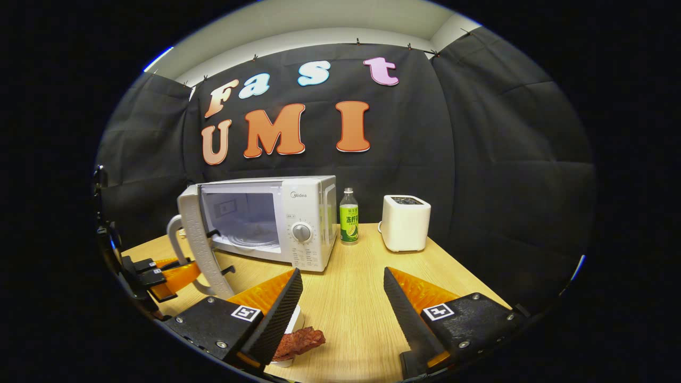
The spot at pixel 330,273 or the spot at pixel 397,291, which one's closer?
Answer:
The spot at pixel 397,291
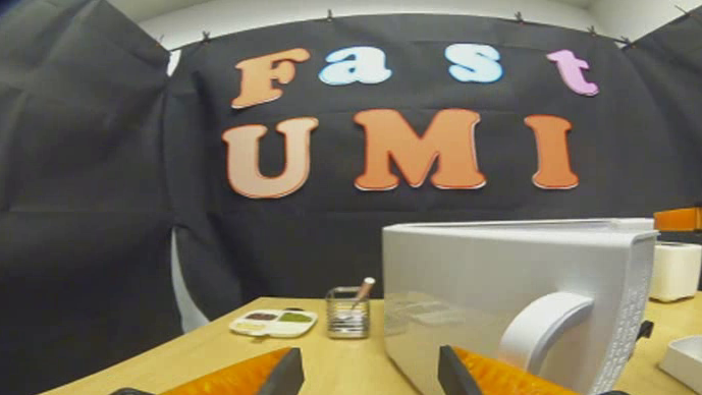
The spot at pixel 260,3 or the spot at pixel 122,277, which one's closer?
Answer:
The spot at pixel 122,277
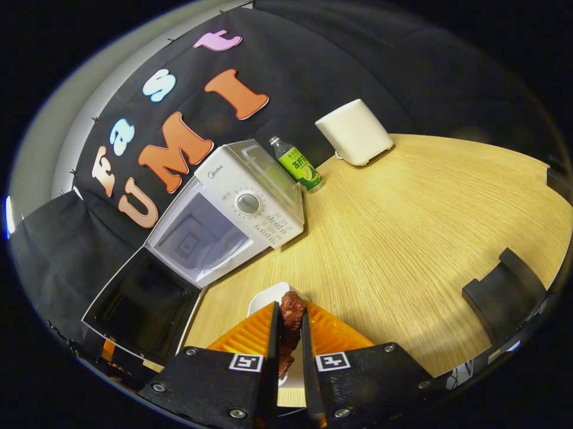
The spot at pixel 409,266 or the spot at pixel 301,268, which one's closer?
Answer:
The spot at pixel 409,266
